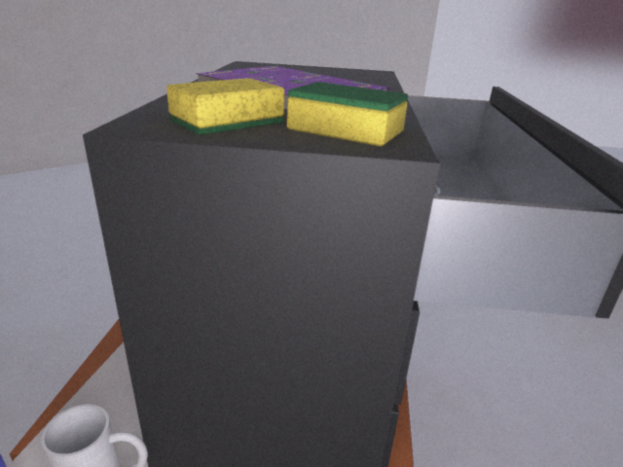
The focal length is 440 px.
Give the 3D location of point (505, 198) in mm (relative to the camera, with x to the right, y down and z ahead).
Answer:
(285, -51, 647)

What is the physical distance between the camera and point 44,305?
6.405 ft

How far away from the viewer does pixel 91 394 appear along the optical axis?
674mm

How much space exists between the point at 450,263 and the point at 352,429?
0.23 m

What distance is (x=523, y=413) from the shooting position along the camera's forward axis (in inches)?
61.50

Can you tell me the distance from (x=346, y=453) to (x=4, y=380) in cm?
157.6

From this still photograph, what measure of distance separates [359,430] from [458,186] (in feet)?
1.31

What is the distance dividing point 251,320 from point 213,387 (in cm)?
10.9

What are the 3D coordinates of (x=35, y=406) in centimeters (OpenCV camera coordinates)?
(-93.0, 58.3, 148.8)

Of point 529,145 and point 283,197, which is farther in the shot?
point 529,145

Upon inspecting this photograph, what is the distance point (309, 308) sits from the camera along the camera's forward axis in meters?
0.42

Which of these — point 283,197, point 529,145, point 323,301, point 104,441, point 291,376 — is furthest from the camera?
point 529,145

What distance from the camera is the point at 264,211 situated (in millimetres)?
380

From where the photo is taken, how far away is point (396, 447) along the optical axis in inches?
24.48

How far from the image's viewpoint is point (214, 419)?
1.679ft

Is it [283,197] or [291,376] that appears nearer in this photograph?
[283,197]

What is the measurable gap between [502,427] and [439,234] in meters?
1.40

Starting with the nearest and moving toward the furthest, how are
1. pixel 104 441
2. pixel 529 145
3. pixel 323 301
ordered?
pixel 323 301 < pixel 104 441 < pixel 529 145

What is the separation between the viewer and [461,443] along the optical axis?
1442 mm

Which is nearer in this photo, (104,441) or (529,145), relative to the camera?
(104,441)

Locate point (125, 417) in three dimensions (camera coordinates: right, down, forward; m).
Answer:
(-0.271, 0.268, 0.641)

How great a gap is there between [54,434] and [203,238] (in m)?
0.32

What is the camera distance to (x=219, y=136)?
1.255ft
